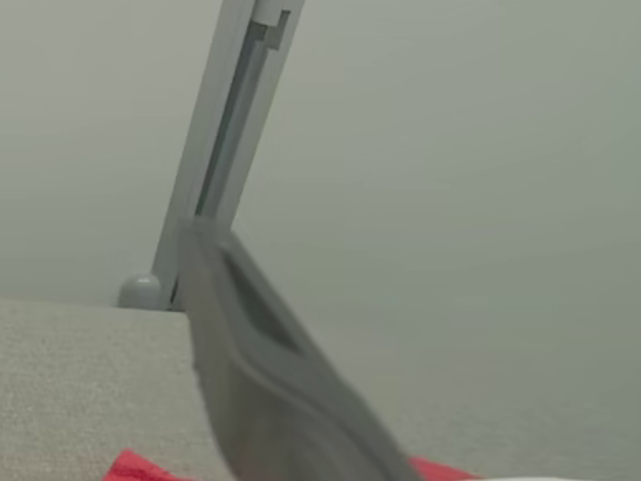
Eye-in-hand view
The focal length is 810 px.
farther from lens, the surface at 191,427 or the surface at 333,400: the surface at 191,427
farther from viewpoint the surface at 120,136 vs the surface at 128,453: the surface at 120,136
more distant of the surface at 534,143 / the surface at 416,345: the surface at 534,143
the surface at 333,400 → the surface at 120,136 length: 64.5 centimetres
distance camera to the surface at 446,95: 82.9 centimetres
